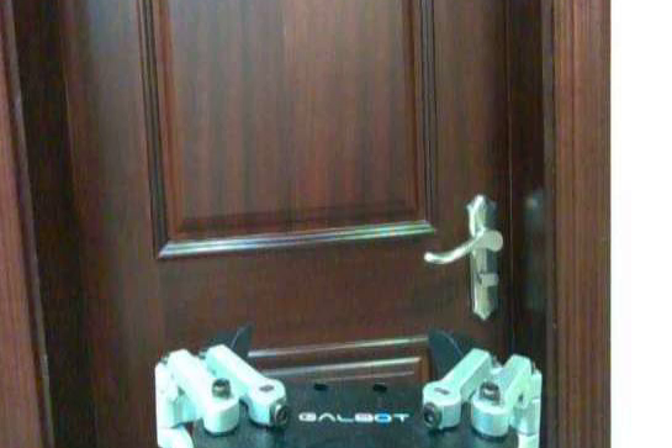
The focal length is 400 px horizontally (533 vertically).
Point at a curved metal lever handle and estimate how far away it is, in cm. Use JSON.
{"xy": [490, 240], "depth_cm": 57.7}
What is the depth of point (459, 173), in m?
0.620
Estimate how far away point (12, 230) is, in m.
0.508
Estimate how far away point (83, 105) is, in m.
0.605
